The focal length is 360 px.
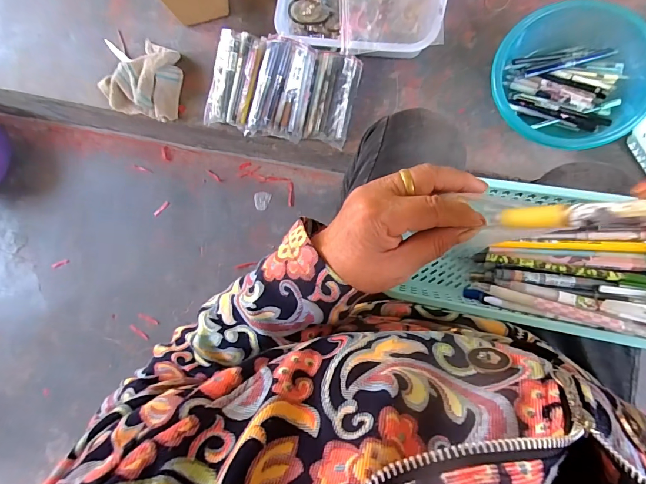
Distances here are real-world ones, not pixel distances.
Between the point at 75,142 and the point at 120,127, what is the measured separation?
18.2cm

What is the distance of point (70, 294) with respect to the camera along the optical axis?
96.5 centimetres

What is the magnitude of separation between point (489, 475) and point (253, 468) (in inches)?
3.97

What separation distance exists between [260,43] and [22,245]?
2.929ft

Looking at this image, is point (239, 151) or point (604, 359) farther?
point (239, 151)

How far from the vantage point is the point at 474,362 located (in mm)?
212

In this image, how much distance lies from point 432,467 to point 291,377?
0.331ft

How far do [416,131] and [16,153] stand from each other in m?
1.157

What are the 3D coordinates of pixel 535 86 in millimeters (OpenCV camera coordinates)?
(346, -254, 588)

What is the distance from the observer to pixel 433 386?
0.671 feet

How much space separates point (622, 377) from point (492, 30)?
591mm

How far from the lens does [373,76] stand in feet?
2.205

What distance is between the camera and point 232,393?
0.676ft

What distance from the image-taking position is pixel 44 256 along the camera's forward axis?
99.0 cm

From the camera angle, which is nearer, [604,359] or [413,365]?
[413,365]

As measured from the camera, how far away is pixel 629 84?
1.841 feet

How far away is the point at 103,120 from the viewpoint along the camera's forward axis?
905 millimetres

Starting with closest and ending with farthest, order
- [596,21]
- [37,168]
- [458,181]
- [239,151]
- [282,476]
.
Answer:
[282,476] < [458,181] < [596,21] < [239,151] < [37,168]

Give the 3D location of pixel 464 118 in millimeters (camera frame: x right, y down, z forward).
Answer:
(250, -218, 638)

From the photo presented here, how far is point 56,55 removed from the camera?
81.9 centimetres

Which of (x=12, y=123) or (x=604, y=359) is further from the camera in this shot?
(x=12, y=123)

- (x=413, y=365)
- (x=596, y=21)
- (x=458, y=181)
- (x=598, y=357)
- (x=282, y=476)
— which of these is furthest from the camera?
(x=596, y=21)

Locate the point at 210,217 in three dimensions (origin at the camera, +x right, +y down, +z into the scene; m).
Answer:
(-0.286, -0.062, 0.920)
